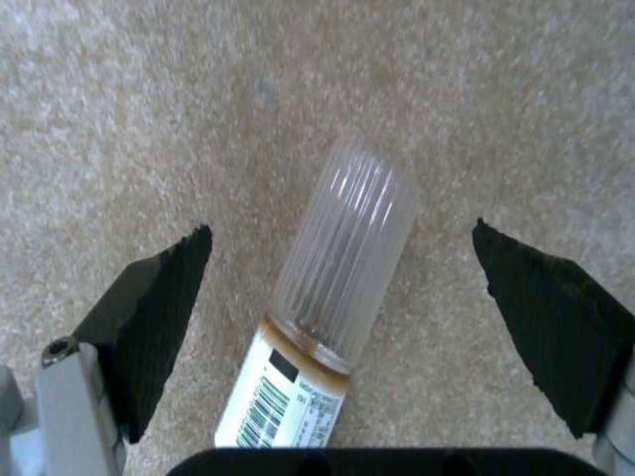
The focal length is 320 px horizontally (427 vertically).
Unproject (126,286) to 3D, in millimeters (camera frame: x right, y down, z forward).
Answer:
(-51, 10, 86)

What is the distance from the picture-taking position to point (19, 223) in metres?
0.190

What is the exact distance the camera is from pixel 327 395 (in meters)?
0.145

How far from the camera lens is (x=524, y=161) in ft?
0.665

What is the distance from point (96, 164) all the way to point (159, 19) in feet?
0.256

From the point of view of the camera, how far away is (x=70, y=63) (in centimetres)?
19.9

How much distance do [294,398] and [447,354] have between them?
10.3cm

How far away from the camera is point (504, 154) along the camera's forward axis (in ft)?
0.665

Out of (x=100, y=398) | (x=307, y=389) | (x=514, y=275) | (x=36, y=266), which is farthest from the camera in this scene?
(x=36, y=266)

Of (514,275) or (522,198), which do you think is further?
(522,198)

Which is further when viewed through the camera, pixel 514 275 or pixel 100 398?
pixel 514 275

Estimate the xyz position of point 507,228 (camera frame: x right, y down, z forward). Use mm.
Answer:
(118, -5, 200)

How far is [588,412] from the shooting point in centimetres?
7.6

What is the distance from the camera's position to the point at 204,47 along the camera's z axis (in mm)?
202

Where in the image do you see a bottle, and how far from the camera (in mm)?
(330, 283), 159 mm

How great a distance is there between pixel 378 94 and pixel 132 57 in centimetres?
15.4

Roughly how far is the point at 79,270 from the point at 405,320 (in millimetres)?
195

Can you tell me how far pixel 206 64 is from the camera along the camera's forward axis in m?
0.201
